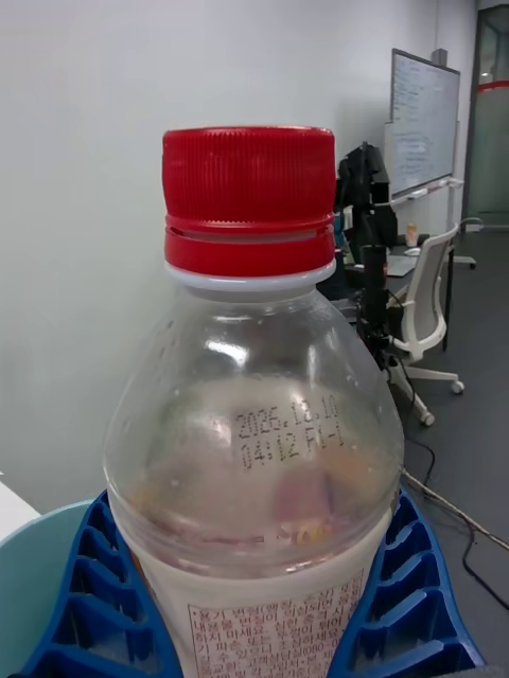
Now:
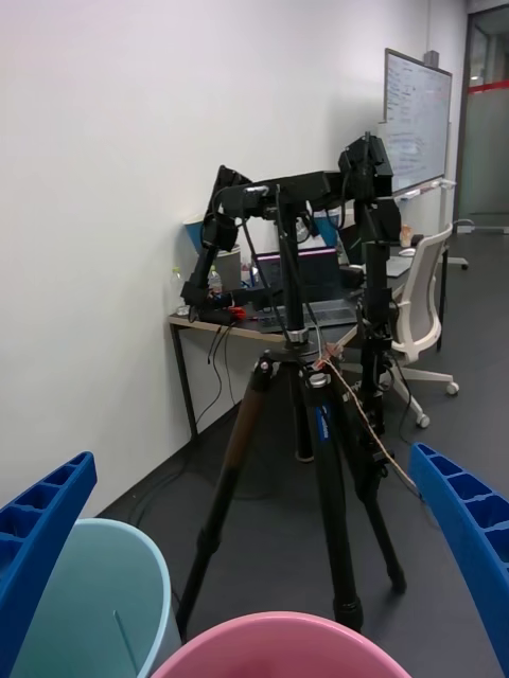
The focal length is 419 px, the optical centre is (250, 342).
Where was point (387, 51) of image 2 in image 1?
[394, 51]
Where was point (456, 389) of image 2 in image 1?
[461, 388]
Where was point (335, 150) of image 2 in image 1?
[342, 151]
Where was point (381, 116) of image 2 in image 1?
[387, 116]
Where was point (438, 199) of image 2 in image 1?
[446, 198]
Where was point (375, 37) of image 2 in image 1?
[382, 38]
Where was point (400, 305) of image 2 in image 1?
[404, 305]
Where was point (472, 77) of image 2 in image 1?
[482, 74]
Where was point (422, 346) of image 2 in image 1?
[427, 345]
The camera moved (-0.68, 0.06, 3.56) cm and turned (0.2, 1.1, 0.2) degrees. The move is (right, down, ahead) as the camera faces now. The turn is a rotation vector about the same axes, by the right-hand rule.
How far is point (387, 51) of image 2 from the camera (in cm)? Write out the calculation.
Match in image 1: (394, 51)
Lens distortion: too large to triangulate
Estimated depth ~ 257.0 cm
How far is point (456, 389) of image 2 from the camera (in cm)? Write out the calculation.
Match in image 1: (461, 388)
Lens distortion: small
Without the rotation = (461, 388) rotated by (-0.2, -1.1, -0.2) degrees = (451, 388)
Parallax in x = 451 - 456 = -5 px, too small to triangulate
Estimated depth ~ 225.5 cm
